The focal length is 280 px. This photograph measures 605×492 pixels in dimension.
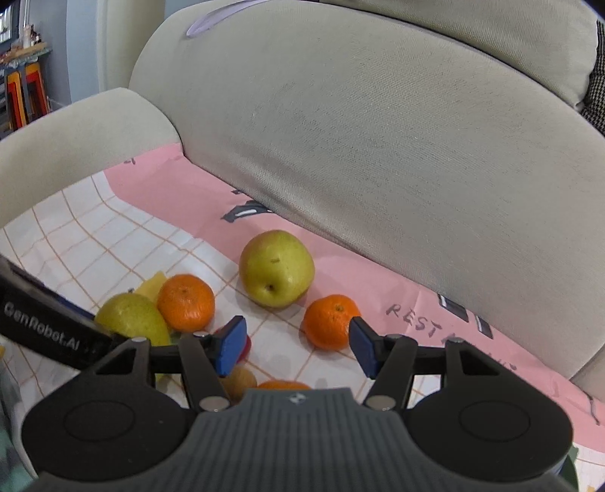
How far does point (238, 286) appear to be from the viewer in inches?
9.90

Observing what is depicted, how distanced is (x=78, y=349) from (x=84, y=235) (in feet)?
0.836

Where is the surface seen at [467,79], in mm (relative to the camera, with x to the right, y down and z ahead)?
(188, -192, 227)

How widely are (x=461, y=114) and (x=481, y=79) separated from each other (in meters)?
0.058

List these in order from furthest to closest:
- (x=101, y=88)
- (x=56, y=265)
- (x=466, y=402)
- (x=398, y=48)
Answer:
(x=101, y=88) → (x=398, y=48) → (x=56, y=265) → (x=466, y=402)

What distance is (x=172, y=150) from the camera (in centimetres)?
42.1

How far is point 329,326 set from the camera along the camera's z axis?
0.674ft

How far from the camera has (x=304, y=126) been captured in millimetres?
316

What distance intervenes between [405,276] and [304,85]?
26.0cm

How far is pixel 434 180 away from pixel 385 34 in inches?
7.48

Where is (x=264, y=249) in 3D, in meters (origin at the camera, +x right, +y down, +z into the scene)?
(-0.026, -0.003, 0.220)

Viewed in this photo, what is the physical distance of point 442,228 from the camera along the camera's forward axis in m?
0.281

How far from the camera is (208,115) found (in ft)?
1.237

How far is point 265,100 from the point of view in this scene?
1.075 feet

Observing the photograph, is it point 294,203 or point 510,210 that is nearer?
point 510,210

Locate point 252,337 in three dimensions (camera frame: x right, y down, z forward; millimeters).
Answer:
(-37, 67, 221)

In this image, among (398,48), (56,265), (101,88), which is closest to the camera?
(56,265)

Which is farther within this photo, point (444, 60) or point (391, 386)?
point (444, 60)

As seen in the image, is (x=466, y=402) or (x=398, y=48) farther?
(x=398, y=48)

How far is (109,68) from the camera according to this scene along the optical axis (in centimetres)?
123.1

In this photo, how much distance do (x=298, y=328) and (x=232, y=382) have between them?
0.077m

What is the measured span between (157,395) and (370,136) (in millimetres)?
306

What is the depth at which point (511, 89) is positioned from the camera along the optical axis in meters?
0.209
